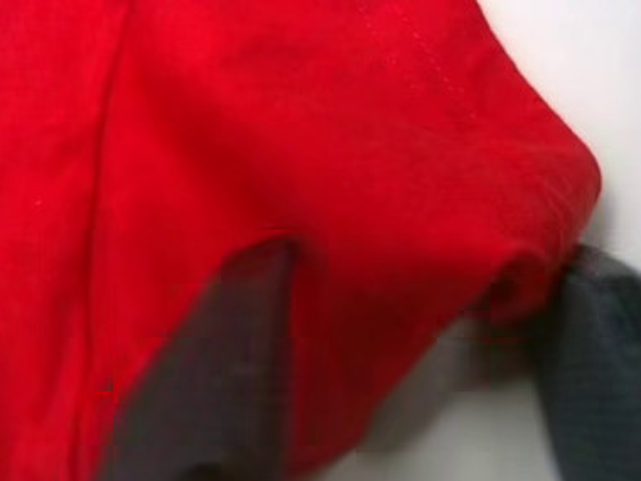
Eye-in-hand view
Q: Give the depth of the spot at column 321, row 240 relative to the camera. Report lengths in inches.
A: It's roughly 3.3 in from the lens.
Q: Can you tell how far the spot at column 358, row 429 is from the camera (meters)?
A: It's about 0.093 m away.
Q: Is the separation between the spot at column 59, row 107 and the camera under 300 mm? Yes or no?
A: yes
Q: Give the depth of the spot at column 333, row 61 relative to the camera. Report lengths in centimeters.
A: It's roughly 11.1 cm from the lens.
